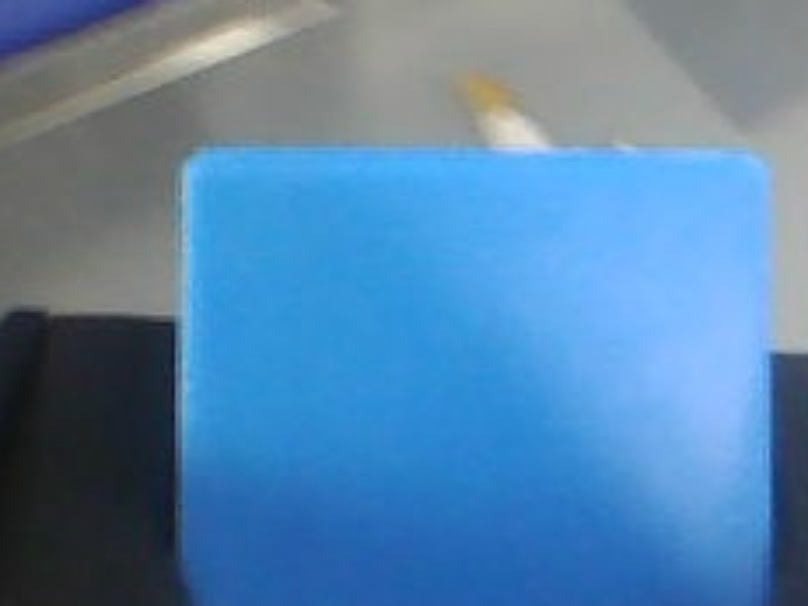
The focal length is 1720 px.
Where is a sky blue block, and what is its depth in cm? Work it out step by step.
Position in the image: (480, 397)
Edge pixels: (183, 457), (767, 457)
Size in the image = 767 - 183 = 584 px
True size ≈ 3.6 cm
Distance = focal length · true size / size in the image = 1720 · 3.6 / 584 = 10.6 cm
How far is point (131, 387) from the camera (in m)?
0.112
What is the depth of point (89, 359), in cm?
11.4
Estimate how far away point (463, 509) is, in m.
0.107
